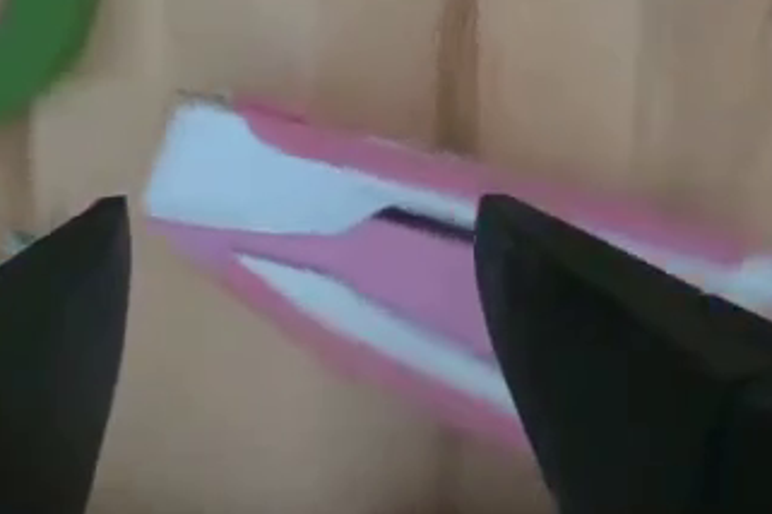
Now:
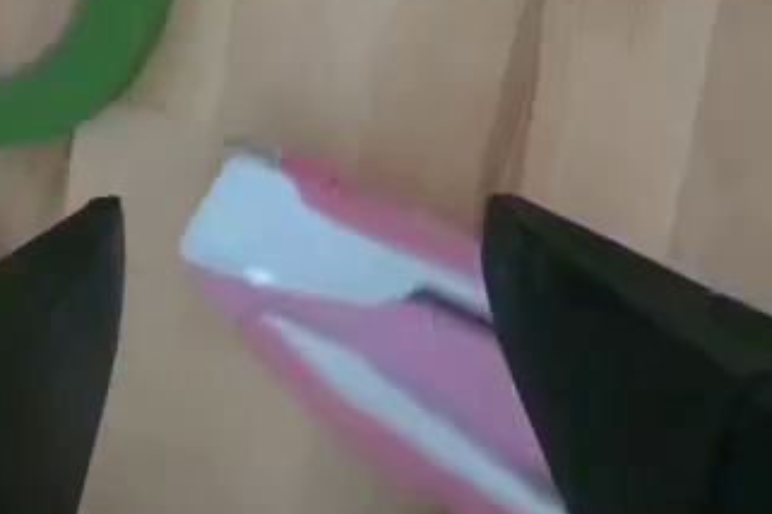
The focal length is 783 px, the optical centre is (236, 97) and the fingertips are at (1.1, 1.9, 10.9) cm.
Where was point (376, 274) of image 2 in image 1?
[340, 202]
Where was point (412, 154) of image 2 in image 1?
[364, 78]
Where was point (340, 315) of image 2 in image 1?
[309, 247]
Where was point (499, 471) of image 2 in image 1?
[477, 370]
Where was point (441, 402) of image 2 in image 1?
[420, 314]
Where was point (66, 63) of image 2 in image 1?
[4, 40]
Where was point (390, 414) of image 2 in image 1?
[372, 334]
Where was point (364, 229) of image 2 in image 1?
[322, 159]
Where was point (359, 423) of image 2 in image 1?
[343, 346]
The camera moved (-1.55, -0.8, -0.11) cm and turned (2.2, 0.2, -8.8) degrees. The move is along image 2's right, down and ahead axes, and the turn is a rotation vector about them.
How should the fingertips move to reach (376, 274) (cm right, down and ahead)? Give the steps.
Match in image 1: (340, 202)
Lens distortion: small
Without the rotation = (340, 202) rotated by (-2.2, -0.2, 8.8) degrees = (318, 247)
Shift in x = 318 - 376 = -58 px
Pixels from centre = 318 - 236 = 82 px
Depth = (focal length * move right - pixels from centre * move ahead) / shift = (783 * (-1.55) - 82 * (-0.11)) / (-58) = (-1213.65 - (-9.02)) / (-58) = -1204.63 / (-58) = 20.8 cm
Right of the camera = (x - centre x) * depth / focal length = (376 - 236) * 20.8 / 783 = 3.7 cm
Down from the camera = (y - centre y) * depth / focal length = (274 - 97) * 20.8 / 783 = 4.7 cm
Offset = (right, down, depth) - fingertips = (3.7, 4.7, 20.8) - (1.1, 1.9, 10.9) = (2.6, 2.8, 9.9) cm
Between the fingers? no
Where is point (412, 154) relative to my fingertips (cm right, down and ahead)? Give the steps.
Match in image 1: (364, 78)
Lens distortion: small
Without the rotation = (364, 78) rotated by (-2.2, -0.2, 8.8) degrees = (360, 128)
Shift in x = 360 - 412 = -52 px
Pixels from centre = 360 - 236 = 124 px
Depth = (focal length * move right - pixels from centre * move ahead) / shift = (783 * (-1.55) - 124 * (-0.11)) / (-52) = (-1213.65 - (-13.64)) / (-52) = -1200.01 / (-52) = 23.1 cm
Right of the camera = (x - centre x) * depth / focal length = (412 - 236) * 23.1 / 783 = 5.2 cm
Down from the camera = (y - centre y) * depth / focal length = (154 - 97) * 23.1 / 783 = 1.7 cm
Offset = (right, down, depth) - fingertips = (5.2, 1.7, 23.1) - (1.1, 1.9, 10.9) = (4.1, -0.2, 12.2) cm
Between the fingers? no
